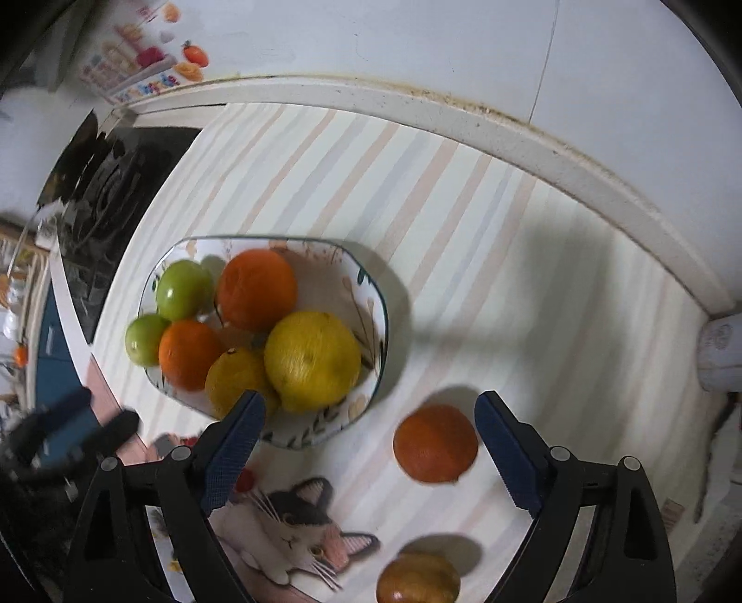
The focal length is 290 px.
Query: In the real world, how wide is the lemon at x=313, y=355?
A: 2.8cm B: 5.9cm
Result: B
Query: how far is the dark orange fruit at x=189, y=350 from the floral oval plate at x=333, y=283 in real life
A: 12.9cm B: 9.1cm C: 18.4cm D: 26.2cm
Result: A
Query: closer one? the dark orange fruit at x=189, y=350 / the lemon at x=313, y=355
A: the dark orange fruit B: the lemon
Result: B
